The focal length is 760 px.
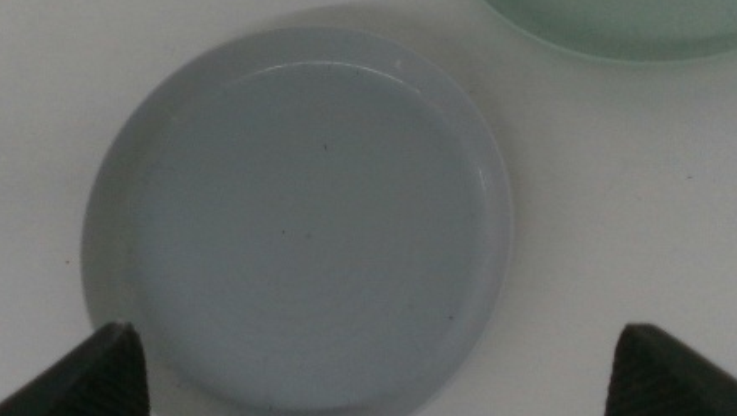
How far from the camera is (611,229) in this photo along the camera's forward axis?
1.020ft

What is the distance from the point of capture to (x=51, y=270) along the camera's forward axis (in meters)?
0.338

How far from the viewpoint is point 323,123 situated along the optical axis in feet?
1.117

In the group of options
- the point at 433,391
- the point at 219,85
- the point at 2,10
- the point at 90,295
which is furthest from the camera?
the point at 2,10

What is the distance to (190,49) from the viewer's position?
1.190 feet

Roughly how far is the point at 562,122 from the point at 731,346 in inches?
4.21

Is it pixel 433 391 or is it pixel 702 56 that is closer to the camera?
pixel 433 391

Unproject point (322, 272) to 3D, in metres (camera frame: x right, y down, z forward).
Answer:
(-0.019, 0.027, 0.319)

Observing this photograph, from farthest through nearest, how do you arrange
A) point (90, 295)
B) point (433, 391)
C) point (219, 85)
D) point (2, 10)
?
point (2, 10) > point (219, 85) > point (90, 295) > point (433, 391)

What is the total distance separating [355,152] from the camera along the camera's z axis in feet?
1.096

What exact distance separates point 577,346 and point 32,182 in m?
0.253

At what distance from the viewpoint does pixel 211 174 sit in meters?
0.338

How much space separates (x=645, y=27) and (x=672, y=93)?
0.106 ft

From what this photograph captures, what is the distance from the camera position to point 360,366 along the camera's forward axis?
1.001ft

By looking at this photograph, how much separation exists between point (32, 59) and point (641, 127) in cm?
29.0

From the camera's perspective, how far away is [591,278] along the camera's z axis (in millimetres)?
306

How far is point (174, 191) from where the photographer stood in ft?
1.106

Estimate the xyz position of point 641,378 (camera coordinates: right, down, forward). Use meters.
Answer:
(0.038, 0.023, 0.109)

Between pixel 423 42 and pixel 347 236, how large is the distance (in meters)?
0.098

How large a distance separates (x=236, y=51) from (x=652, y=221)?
0.625ft

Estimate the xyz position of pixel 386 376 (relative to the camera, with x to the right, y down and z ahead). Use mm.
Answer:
(7, 66, 302)

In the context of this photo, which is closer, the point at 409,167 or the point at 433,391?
the point at 433,391

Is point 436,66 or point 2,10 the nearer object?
point 436,66
